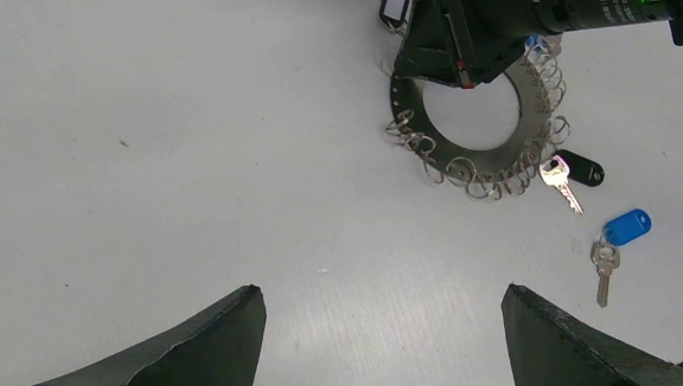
1. Given the black tag seen at x=396, y=4 and pixel x=276, y=308, return the one farther from the camera. Return JSON.
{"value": "black tag seen at x=396, y=4"}
2. the depth at pixel x=135, y=283 in inches? Return JSON.
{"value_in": 13.8}
3. Let me know the depth of pixel x=372, y=180. Give it in inches. Return JSON.
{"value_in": 15.4}
4. How far would I have to move to get from pixel x=212, y=34 to the black tag seen at x=396, y=4 in a straight line in inches? Return JSON.
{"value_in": 5.9}
5. how far is pixel x=135, y=212 from pixel x=372, y=180 in real life
Give it in inches. Return JSON.
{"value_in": 6.6}
6. Distance of pixel x=419, y=193 from the lens in inches? Return JSON.
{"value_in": 15.4}
